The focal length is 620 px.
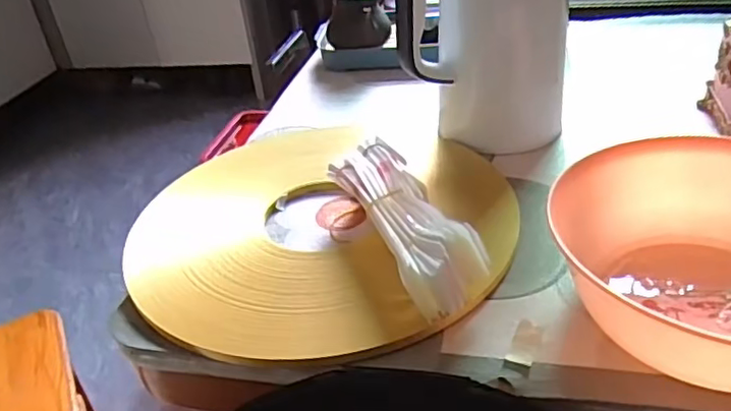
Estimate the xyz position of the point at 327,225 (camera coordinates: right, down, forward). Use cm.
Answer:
(-3.9, 2.0, 63.5)

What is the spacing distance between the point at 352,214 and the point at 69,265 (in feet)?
3.99

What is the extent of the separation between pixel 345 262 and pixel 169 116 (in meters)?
1.95

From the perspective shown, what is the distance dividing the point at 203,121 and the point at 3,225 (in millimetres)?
730

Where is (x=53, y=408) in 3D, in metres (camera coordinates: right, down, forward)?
(-0.412, 0.268, 0.821)

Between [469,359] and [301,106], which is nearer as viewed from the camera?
[469,359]

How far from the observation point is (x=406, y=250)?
47.9 centimetres

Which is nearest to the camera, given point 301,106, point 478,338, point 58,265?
point 478,338

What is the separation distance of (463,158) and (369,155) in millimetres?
121

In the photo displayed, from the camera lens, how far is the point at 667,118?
0.76m

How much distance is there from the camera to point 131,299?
55.1 cm

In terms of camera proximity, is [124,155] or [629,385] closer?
[629,385]

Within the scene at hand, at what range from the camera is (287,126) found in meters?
0.83

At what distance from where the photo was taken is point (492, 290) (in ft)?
1.73

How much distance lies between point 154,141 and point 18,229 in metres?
0.54

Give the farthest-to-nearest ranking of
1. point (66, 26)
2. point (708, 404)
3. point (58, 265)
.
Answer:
1. point (66, 26)
2. point (58, 265)
3. point (708, 404)

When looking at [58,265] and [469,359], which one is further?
[58,265]

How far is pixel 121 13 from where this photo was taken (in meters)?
2.29

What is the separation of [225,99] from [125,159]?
47.6cm

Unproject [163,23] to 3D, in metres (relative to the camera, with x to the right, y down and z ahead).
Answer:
(-0.738, -0.664, 2.273)

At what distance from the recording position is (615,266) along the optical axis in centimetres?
53.1

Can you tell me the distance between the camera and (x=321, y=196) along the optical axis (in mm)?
681

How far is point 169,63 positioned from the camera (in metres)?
2.32
